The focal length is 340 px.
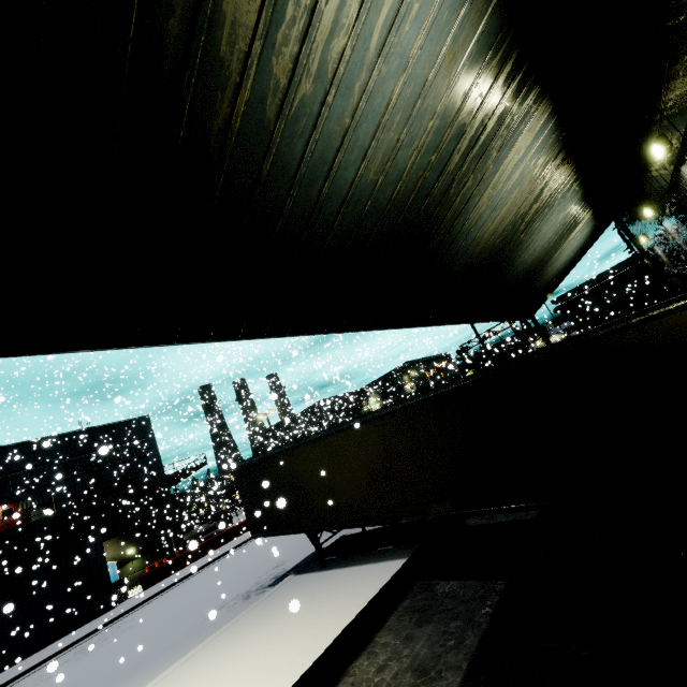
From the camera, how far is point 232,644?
27.7 feet

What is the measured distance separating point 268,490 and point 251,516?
5.92 ft

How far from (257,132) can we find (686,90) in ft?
18.4

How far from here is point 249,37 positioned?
295 centimetres

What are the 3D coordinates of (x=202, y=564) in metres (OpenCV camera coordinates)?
(-9.92, 15.50, 24.14)

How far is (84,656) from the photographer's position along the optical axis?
1518cm

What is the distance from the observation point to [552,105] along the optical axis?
682 centimetres

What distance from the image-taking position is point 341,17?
3.33m

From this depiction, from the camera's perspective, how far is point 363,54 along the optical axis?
12.1 ft

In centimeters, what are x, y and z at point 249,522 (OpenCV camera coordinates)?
(-361, 687, 1321)

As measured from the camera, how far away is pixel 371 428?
30.0 feet

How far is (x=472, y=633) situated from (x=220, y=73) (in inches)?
342

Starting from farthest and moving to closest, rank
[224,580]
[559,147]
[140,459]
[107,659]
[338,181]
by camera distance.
[140,459]
[224,580]
[107,659]
[559,147]
[338,181]

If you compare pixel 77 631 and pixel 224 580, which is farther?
pixel 77 631

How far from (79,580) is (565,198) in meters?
33.6

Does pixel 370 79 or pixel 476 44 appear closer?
pixel 370 79

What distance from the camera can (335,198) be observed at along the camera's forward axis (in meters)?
4.73

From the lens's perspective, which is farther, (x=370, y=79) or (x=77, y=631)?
(x=77, y=631)

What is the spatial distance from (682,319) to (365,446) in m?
6.89

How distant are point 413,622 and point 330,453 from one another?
441 centimetres

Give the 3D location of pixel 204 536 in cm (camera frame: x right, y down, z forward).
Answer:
(-1567, 2172, 3872)

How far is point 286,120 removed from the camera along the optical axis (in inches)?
142

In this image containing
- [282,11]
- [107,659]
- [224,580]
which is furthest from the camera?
[224,580]
